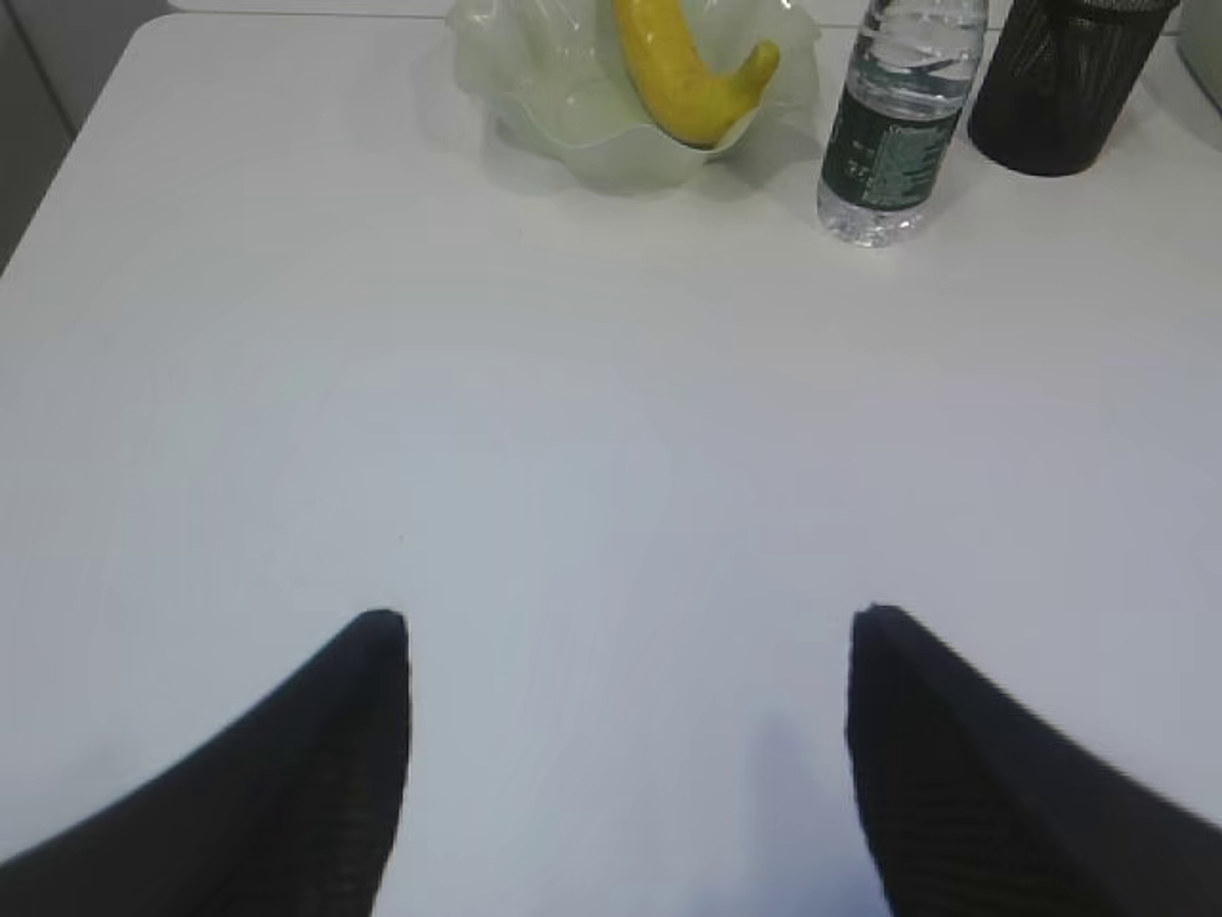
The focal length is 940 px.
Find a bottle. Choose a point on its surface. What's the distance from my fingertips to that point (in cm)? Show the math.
Where the fingertips would meet: at (629, 674), depth ≈ 12.0 cm
Bottle: at (919, 48), depth ≈ 43.5 cm
Ahead = object depth − fingertip depth = 43.5 − 12.0 = 31.5 cm
Right of the fingertips ≈ 13.9 cm
Down from the fingertips ≈ -20.6 cm
Straight-line distance = √(ahead² + right² + down²) = √(31.5² + 13.9² + (-20.6)²) = 40.1 cm
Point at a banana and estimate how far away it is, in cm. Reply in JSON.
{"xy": [694, 104], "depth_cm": 53.1}
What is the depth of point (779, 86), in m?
0.523
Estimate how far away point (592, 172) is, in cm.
53.4
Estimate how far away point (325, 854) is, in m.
0.091
